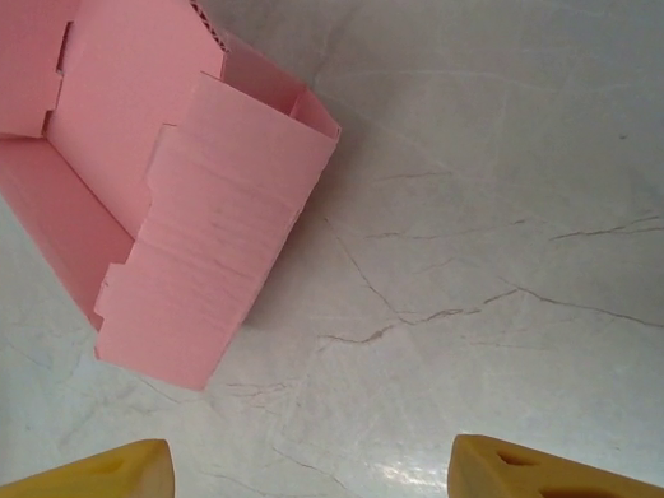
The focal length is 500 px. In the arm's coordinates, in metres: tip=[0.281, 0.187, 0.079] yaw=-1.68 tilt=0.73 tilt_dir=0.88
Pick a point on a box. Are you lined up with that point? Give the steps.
Box: pixel (65, 135)
Spot straight below the gripper: (446, 379)
Error right in the picture ≈ -0.195 m
Error up in the picture ≈ 0.094 m
Picture right, in the arm's axes = (cos(yaw), sin(yaw)) = (cos(-1.68), sin(-1.68)) = (-0.109, -0.994)
Picture up, in the arm's axes = (-sin(yaw), cos(yaw)) = (0.994, -0.109)
Move = error right · picture right + error up · picture up = -0.195 · (-0.109, -0.994) + 0.094 · (0.994, -0.109) = (0.115, 0.184) m
Goal = tip + move = (0.281, 0.187) + (0.115, 0.184) = (0.396, 0.371) m
Length of the move = √(0.115² + 0.184²) = 0.217 m
Lined up (within 0.02 m)? 0.217 ≥ 0.02, so no
